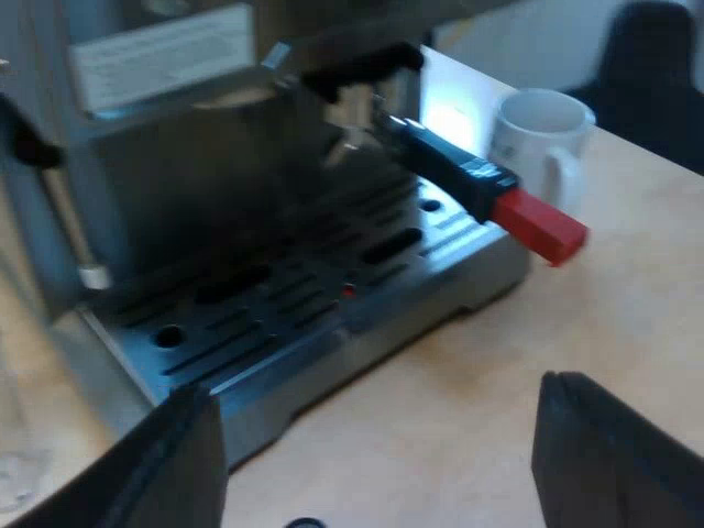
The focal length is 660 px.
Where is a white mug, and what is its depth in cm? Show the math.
Location: (540, 138)
Edge pixels: (491, 138), (582, 156)
Apparent size = √((582 - 491)² + (156 - 138)²) = 93 px
Real size ≈ 7.6 cm
Distance from the camera = focal length × real size / apparent size = 660 × 7.6 / 93 = 53.9 cm
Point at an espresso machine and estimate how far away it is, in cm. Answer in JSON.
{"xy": [220, 220], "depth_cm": 45.9}
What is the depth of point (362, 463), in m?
0.407
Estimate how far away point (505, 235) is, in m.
0.490
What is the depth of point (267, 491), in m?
0.391
